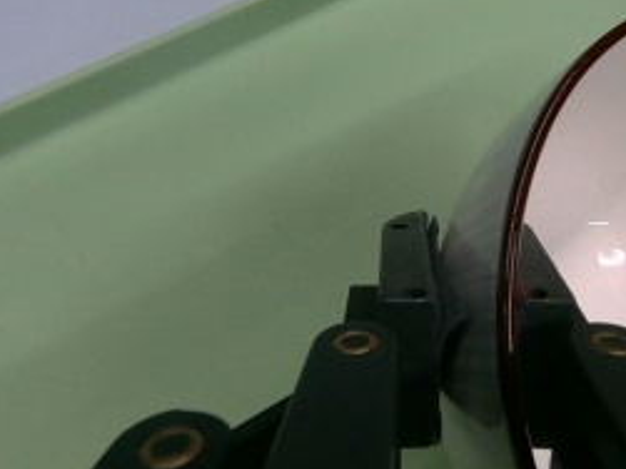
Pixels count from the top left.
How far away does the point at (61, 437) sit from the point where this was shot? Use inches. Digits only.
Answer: 5.7
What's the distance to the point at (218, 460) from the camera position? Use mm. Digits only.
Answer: 58
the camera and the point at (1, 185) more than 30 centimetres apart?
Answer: No
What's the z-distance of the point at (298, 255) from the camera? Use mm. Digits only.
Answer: 164
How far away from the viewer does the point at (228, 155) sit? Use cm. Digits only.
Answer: 17.0
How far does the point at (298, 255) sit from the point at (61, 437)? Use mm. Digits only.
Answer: 75
